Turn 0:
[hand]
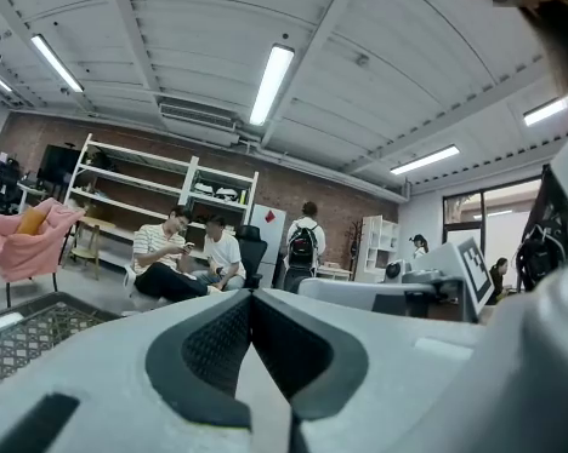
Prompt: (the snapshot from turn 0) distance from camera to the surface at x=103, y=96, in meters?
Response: ~1.92 meters.

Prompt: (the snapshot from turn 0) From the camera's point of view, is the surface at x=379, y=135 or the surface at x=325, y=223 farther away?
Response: The surface at x=325, y=223.

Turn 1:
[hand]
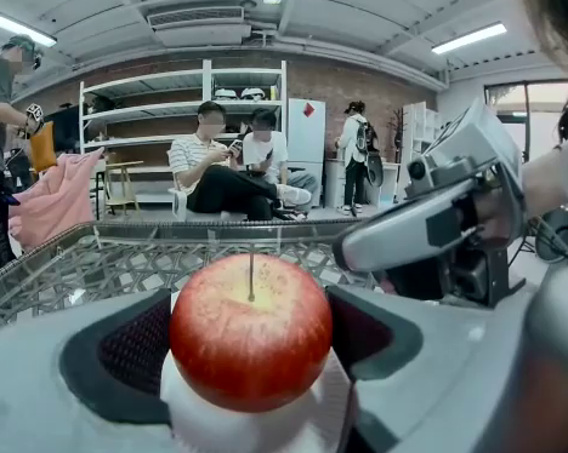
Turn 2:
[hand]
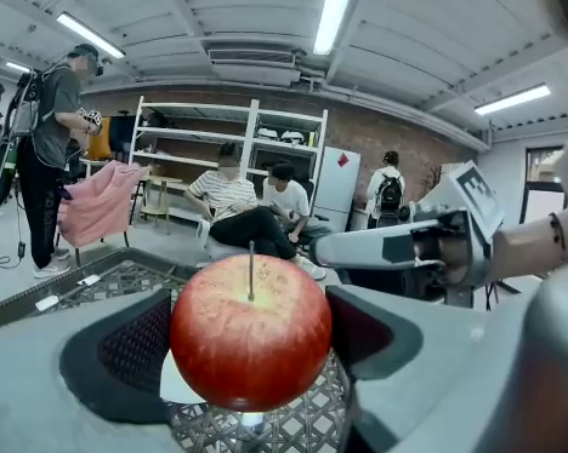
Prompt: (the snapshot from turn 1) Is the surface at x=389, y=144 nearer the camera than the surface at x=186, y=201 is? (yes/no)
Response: No.

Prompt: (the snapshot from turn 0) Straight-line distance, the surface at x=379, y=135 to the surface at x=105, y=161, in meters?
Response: ~4.62 meters.

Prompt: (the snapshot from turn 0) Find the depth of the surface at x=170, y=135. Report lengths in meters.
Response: ~2.76 meters.

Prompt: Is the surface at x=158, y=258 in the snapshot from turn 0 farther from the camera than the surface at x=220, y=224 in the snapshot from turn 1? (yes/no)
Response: Yes.

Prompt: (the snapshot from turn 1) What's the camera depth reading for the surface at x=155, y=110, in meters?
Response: ~1.79 meters.

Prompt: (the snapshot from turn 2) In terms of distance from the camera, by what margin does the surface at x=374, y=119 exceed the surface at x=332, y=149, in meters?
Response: ~0.49 meters.

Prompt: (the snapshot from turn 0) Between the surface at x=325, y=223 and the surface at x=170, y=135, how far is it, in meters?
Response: ~3.66 meters.

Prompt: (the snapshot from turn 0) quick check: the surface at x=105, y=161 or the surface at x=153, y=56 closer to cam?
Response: The surface at x=153, y=56.

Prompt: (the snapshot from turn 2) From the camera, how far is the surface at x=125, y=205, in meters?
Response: ~1.12 meters.

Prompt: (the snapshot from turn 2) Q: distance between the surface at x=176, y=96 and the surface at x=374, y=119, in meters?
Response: ~3.83 meters.

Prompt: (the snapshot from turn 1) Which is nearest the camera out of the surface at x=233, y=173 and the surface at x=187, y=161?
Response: The surface at x=233, y=173.

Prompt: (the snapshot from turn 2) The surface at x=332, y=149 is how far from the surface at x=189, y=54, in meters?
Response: ~2.95 meters.

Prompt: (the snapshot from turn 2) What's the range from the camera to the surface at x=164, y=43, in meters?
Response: ~1.58 meters.

